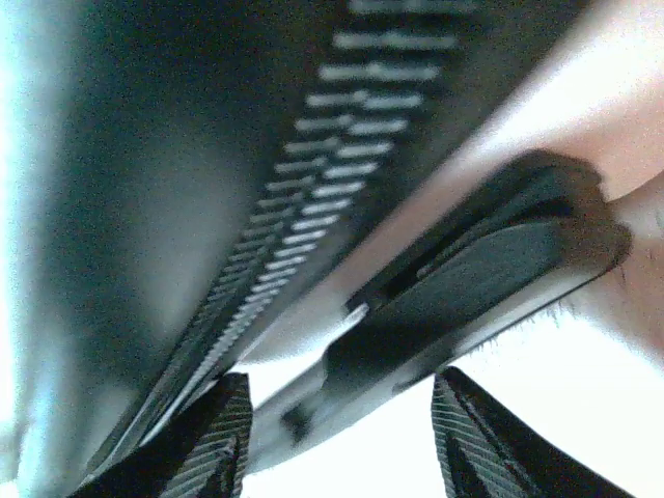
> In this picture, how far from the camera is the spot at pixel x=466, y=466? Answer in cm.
7.6
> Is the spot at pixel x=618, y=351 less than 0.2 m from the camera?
yes
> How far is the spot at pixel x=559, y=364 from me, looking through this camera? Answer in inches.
4.4
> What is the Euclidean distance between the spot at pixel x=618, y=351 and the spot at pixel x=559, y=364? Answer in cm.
1.6
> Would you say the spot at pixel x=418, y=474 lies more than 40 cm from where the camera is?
no
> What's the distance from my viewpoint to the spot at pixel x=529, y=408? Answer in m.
0.119
